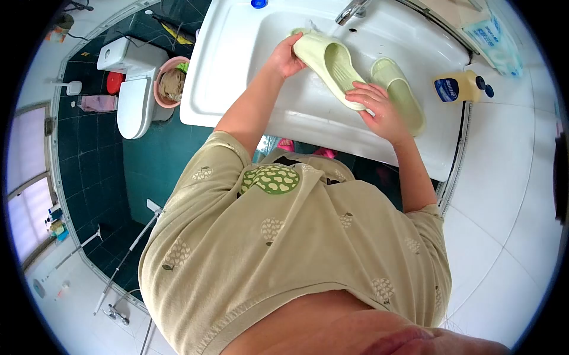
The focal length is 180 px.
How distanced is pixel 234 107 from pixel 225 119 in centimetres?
2.9

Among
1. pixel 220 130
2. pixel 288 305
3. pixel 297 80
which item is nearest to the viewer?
pixel 288 305

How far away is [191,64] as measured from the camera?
34.6 centimetres

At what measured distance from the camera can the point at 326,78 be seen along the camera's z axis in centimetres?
33.5

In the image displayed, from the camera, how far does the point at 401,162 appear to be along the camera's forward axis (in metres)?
0.332

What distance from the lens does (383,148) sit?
15.76 inches

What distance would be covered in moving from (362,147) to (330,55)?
0.780 ft

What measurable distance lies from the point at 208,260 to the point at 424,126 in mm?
561

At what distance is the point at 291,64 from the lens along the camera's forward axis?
1.181ft

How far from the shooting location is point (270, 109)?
1.155ft

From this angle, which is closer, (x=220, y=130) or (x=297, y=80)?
(x=220, y=130)

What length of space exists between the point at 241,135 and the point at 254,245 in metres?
0.206

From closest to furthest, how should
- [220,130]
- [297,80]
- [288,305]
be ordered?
[288,305], [220,130], [297,80]

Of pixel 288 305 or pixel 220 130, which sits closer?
pixel 288 305

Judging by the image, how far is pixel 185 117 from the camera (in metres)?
0.389

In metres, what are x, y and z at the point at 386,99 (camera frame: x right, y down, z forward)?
(0.197, -0.160, 0.306)

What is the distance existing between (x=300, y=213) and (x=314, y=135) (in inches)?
9.62

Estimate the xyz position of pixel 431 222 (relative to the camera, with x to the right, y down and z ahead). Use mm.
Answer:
(263, 82, 253)

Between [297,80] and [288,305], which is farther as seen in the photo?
[297,80]

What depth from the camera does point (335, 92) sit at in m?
0.337

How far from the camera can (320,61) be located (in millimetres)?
316

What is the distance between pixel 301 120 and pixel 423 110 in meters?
0.353

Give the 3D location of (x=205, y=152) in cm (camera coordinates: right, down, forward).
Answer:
(-12.7, -4.0, 25.7)
